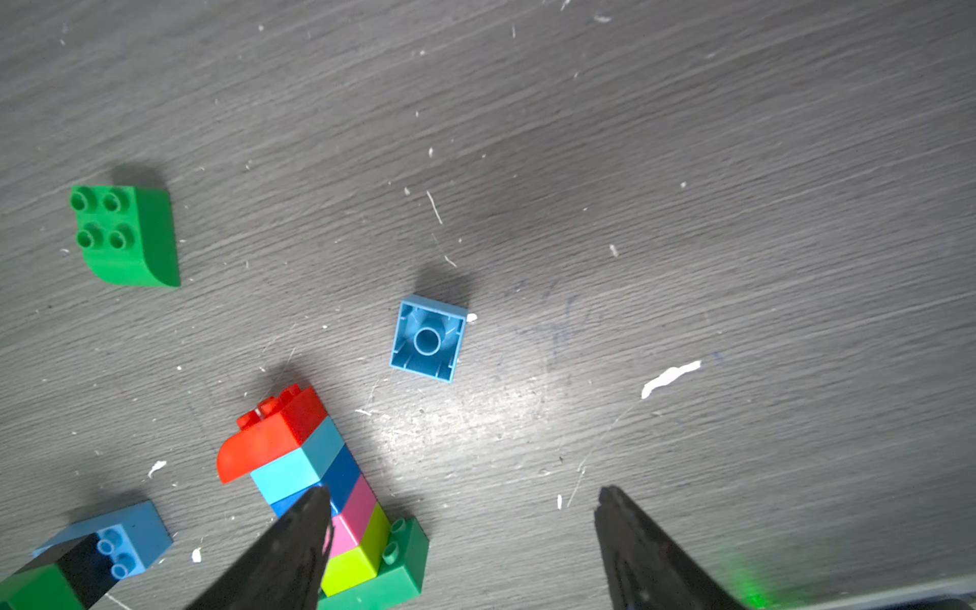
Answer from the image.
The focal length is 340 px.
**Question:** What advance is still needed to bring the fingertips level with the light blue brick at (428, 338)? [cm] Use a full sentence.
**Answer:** The along-axis distance from the fingertips to the light blue brick at (428, 338) works out to 8 cm.

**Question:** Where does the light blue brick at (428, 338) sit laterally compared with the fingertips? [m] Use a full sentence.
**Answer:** I need to move sideways to line up with the light blue brick at (428, 338), and the move is 0.02 m to the left.

